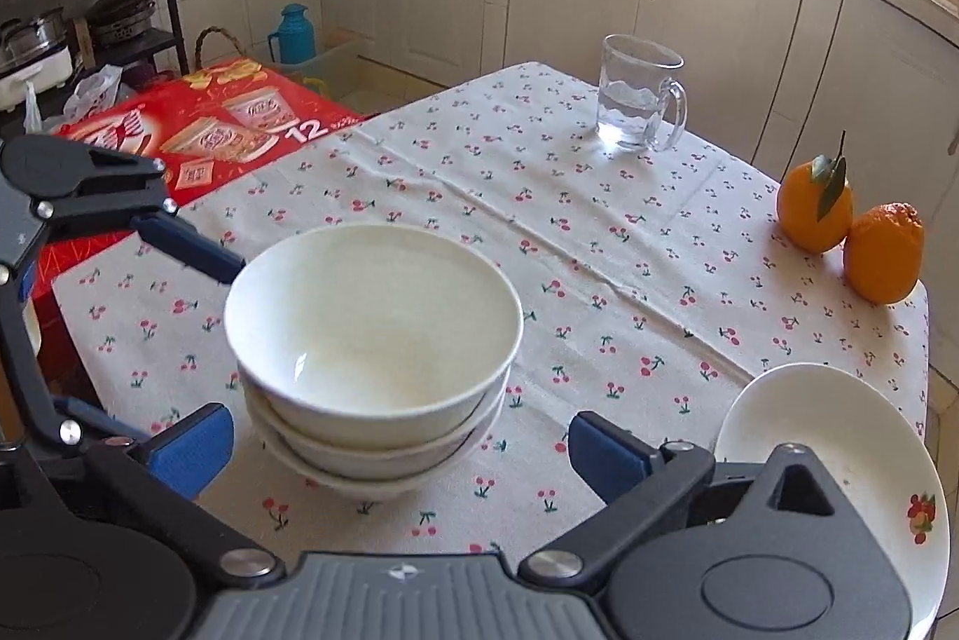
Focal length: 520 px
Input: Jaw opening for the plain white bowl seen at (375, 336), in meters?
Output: 0.106 m
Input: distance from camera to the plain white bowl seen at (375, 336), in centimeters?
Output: 22.8 cm
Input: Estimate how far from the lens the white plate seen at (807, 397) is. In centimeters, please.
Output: 22.9 cm
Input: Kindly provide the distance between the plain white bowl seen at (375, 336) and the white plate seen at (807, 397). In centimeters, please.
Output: 24.7 cm
